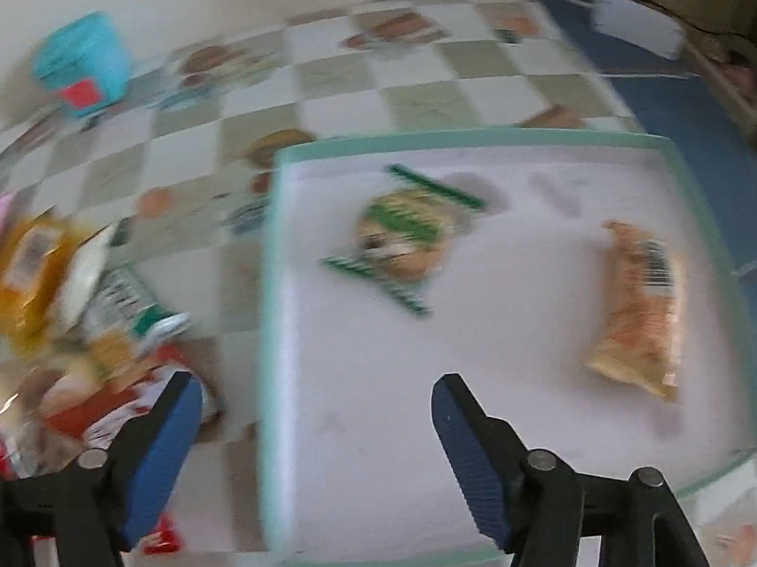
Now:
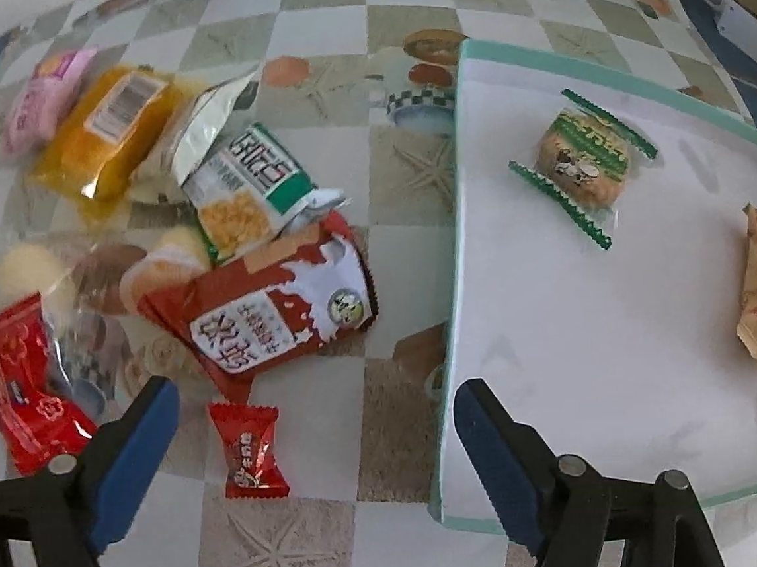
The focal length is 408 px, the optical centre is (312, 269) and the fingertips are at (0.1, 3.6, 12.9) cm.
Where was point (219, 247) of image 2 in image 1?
[108, 369]
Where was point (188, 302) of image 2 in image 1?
[83, 416]
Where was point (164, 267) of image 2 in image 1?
[66, 392]
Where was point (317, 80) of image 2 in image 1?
[177, 207]
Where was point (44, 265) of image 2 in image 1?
out of view
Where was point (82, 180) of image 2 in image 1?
[12, 321]
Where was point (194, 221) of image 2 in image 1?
[90, 350]
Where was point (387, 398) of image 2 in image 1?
[246, 470]
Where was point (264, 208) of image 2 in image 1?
[129, 338]
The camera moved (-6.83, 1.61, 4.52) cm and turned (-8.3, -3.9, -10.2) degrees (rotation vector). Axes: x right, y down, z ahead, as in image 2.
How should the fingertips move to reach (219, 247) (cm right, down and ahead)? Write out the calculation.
Same point in image 1: (108, 369)
Lens distortion: too large to triangulate
Depth by eye ≈ 17.4 cm
Right of the camera = (x - centre x) × depth / focal length = (219 - 312) × 17.4 / 408 = -4.0 cm
Down from the camera = (y - centre y) × depth / focal length = (247 - 269) × 17.4 / 408 = -0.9 cm
From the fingertips = (right, down, depth) - fingertips = (-4.0, -0.9, 17.4) - (0.1, 3.6, 12.9) = (-4.1, -4.5, 4.5) cm
If I closed now, would that point be between the fingertips? no
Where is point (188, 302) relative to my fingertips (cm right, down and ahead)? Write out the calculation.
Same point in image 1: (83, 416)
Lens distortion: too large to triangulate
Depth by eye ≈ 14.6 cm
Right of the camera ≈ -4.6 cm
Down from the camera ≈ 1.2 cm
From the fingertips = (right, down, depth) - fingertips = (-4.6, 1.2, 14.6) - (0.1, 3.6, 12.9) = (-4.7, -2.4, 1.7) cm
If I closed now, would that point be between the fingertips? no
